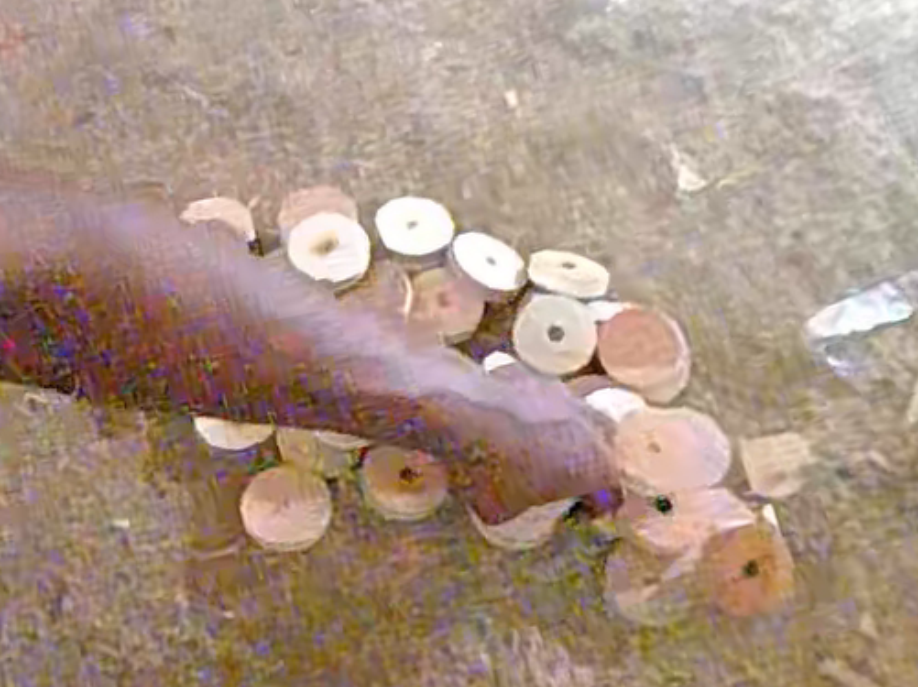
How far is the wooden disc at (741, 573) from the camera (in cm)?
65.0
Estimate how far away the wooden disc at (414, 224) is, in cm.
77.6
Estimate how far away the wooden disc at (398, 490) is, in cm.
68.4
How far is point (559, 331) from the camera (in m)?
0.744
